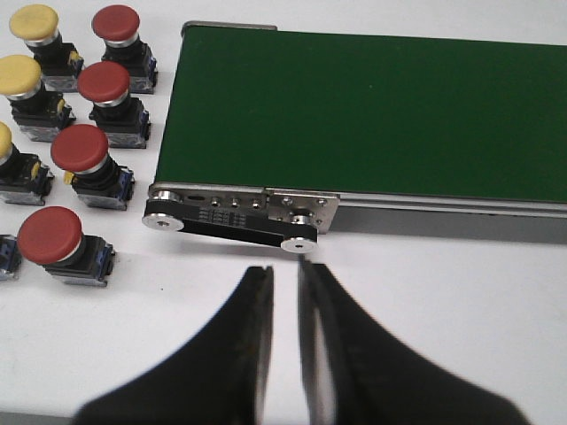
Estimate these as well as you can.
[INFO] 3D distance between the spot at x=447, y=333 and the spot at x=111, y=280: 25.5 centimetres
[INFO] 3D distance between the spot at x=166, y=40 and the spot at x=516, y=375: 42.6 centimetres
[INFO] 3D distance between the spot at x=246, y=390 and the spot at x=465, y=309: 30.1 centimetres
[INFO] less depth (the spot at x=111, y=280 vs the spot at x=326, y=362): The spot at x=326, y=362
